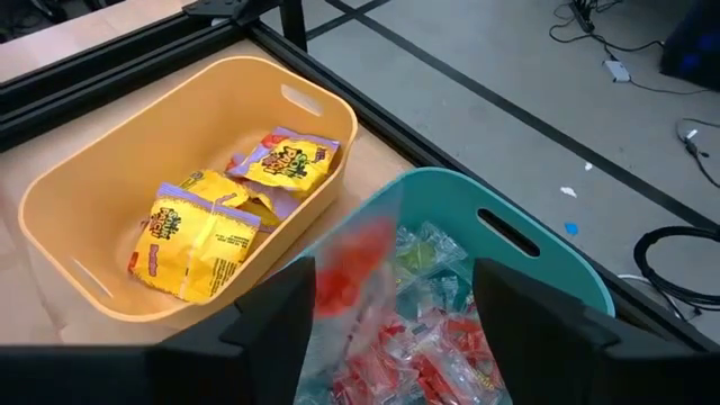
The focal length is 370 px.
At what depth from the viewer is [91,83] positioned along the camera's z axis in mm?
377

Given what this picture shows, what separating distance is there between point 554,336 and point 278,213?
234 mm

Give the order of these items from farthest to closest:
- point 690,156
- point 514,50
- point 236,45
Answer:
point 514,50
point 690,156
point 236,45

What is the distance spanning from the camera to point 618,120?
1576 mm

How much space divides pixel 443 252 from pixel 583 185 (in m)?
1.379

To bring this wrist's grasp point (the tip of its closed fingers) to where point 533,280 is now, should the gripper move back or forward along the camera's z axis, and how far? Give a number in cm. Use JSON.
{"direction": "back", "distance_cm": 2.2}

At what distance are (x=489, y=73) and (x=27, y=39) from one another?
1.720 m

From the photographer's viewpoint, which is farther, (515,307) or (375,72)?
(375,72)

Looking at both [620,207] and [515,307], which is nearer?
[515,307]

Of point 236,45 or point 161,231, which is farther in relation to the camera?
point 236,45

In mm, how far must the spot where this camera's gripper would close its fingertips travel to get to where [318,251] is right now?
109

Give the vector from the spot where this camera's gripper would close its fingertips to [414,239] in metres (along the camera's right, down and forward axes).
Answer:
(0.028, 0.006, 0.153)

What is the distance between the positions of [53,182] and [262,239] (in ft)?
0.457

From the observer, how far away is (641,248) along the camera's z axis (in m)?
1.104

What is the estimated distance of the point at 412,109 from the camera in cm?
161.1

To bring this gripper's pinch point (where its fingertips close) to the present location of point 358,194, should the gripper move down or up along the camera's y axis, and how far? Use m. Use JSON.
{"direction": "up", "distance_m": 0.029}

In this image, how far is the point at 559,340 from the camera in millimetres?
67

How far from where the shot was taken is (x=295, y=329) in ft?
0.270

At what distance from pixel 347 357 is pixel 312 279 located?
140 millimetres

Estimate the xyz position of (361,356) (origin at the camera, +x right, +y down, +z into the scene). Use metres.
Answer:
(0.001, 0.088, 0.213)

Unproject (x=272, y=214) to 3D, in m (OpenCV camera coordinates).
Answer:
(-0.068, 0.007, 0.284)

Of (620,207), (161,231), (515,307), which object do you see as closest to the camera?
(515,307)

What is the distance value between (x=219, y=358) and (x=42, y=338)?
300 mm

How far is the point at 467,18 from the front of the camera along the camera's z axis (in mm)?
2027

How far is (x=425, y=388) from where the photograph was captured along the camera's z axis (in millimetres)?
203

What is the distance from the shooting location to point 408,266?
24.8cm

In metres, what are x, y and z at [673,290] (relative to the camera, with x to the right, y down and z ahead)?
(0.963, 0.262, 1.111)
